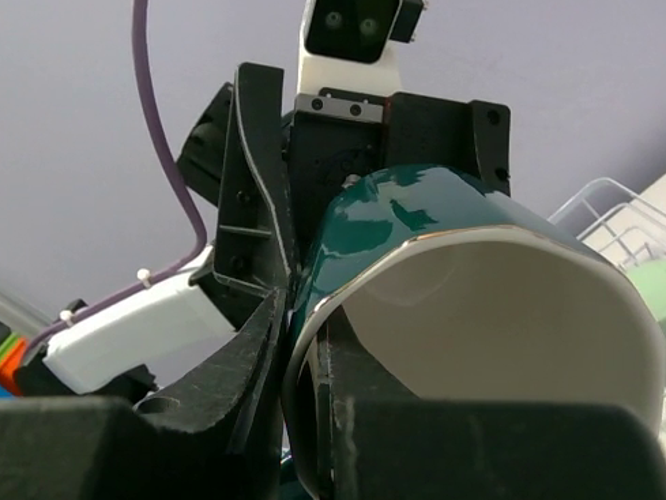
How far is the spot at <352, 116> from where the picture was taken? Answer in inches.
10.7 in.
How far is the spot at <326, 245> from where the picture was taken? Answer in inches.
5.5 in.
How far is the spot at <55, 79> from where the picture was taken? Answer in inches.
25.8 in.
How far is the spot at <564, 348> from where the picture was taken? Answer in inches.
5.8 in.
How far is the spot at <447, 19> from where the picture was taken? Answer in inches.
25.0 in.
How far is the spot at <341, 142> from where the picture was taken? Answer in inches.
10.9 in.
